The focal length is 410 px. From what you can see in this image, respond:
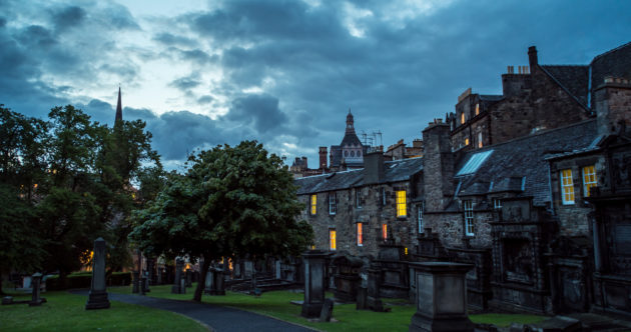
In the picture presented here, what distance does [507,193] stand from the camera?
20.9 metres

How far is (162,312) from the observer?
1611 centimetres

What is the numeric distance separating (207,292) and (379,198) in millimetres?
14234

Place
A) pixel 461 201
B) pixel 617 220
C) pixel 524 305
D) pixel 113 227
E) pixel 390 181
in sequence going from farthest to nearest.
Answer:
pixel 113 227
pixel 390 181
pixel 461 201
pixel 524 305
pixel 617 220

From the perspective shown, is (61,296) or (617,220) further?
(61,296)

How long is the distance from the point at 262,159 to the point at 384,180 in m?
14.5

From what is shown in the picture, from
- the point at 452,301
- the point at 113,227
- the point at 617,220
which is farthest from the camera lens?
the point at 113,227

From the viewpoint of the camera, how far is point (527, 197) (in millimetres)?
18828

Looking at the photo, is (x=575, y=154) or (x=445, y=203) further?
(x=445, y=203)

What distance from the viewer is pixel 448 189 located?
26.2 metres

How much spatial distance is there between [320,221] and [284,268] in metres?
5.38

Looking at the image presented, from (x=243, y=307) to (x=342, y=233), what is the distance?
58.3 feet

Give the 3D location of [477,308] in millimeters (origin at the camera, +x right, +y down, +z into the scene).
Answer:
(8306, 7329, 21000)

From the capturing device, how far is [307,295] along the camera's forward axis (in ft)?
50.8

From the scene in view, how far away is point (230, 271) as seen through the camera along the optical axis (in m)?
41.0

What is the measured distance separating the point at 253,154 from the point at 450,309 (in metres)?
13.0

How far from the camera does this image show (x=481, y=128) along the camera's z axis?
3312 cm

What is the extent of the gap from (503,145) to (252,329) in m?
20.1

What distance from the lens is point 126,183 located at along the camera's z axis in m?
36.5

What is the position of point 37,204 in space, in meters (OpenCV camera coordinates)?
(-20.78, 2.88, 30.58)

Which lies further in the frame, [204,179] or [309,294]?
[204,179]

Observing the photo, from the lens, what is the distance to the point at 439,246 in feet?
79.9

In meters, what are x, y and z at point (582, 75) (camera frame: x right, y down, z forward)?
(18.63, -6.33, 28.55)
